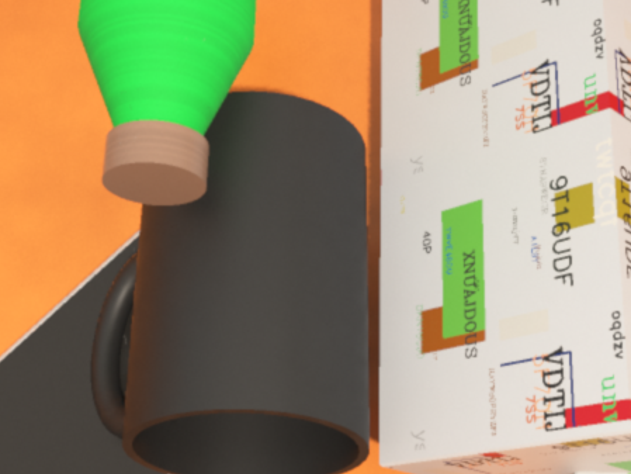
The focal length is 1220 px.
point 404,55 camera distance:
415 millimetres.
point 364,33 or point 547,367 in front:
Point 547,367.
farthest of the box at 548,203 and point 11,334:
Point 11,334.
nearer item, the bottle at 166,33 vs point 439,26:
The bottle at 166,33.
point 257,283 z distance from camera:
348 millimetres.
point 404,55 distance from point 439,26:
16 millimetres.
